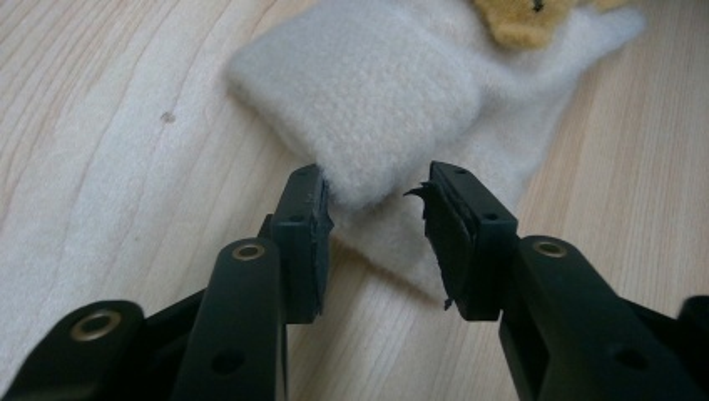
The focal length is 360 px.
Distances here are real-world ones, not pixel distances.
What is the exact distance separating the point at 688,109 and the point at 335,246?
8.03 inches

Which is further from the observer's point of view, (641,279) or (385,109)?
(641,279)

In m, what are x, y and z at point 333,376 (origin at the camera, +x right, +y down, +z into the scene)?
(-0.007, 0.055, 0.112)

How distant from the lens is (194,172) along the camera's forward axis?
4.64 inches

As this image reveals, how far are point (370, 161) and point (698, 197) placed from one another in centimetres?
17.8

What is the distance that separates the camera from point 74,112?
114 mm

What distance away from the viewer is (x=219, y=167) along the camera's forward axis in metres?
0.120

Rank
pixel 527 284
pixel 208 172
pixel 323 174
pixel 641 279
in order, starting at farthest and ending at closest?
pixel 641 279 → pixel 208 172 → pixel 323 174 → pixel 527 284

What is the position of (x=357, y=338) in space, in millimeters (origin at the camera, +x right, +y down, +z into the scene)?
(1, 44, 117)

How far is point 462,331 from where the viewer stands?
127 millimetres

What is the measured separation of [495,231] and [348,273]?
6.0 centimetres

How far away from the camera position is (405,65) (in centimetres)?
10.7

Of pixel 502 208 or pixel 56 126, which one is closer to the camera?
pixel 502 208

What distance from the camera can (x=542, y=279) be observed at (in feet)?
0.211

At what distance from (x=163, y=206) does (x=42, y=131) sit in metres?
0.043

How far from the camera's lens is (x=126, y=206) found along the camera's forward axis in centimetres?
11.0

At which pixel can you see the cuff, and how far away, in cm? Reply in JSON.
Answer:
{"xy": [377, 92], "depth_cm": 10.3}

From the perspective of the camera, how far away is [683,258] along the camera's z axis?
0.529ft
